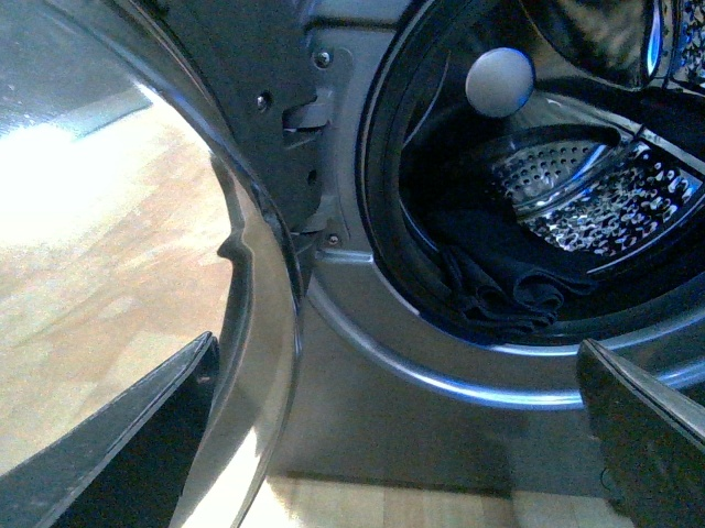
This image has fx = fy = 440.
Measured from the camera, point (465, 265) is 0.42 meters away.
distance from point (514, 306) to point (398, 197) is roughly 0.15 meters
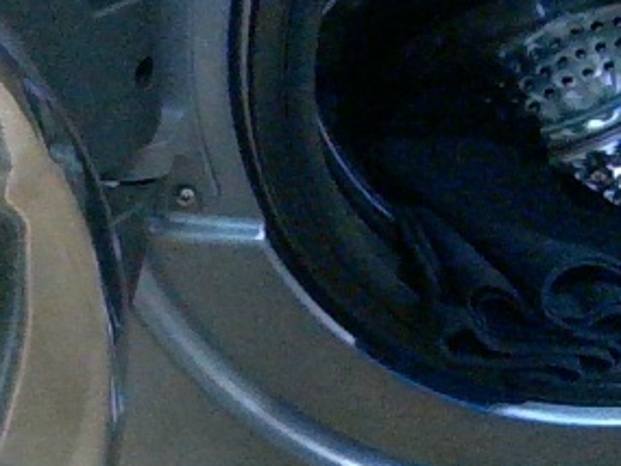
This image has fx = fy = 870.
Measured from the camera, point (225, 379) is 0.43 meters away.
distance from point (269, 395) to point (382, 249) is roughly 0.09 meters
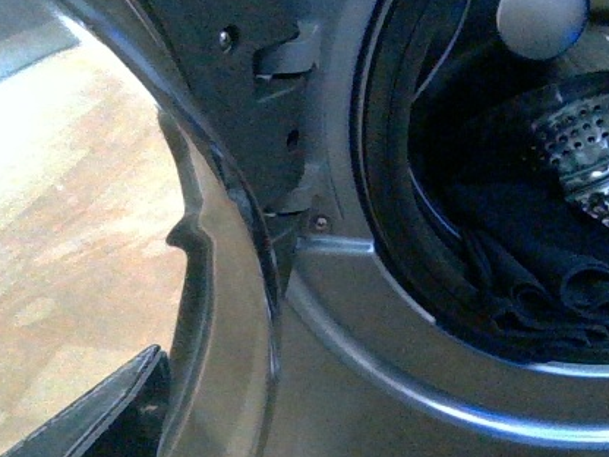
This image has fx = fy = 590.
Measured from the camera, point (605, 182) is 0.72 meters away.
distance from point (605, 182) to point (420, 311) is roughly 0.45 meters
